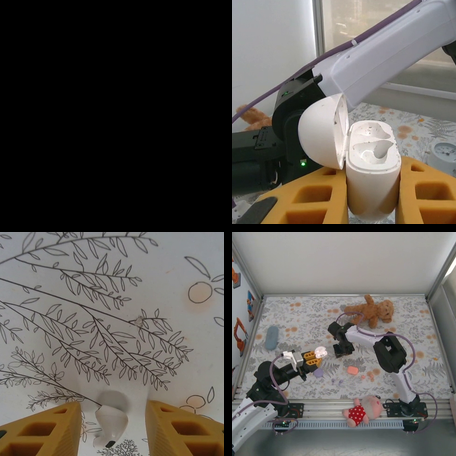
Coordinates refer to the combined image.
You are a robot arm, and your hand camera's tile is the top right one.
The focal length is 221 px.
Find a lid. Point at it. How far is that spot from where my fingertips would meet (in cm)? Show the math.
Where the fingertips would meet: at (372, 172), depth ≈ 9.3 cm
Lid: at (321, 134), depth ≈ 7.5 cm
Ahead = object depth − fingertip depth = 7.5 − 9.3 = -1.8 cm
Right of the fingertips ≈ -1.8 cm
Down from the fingertips ≈ -2.0 cm
Straight-line distance = √(ahead² + right² + down²) = √((-1.8)² + (-1.8)² + (-2.0)²) = 3.2 cm
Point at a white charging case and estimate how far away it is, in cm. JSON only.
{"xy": [371, 151], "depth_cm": 8.3}
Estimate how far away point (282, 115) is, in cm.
22.4
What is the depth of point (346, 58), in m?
0.239
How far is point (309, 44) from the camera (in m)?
0.974
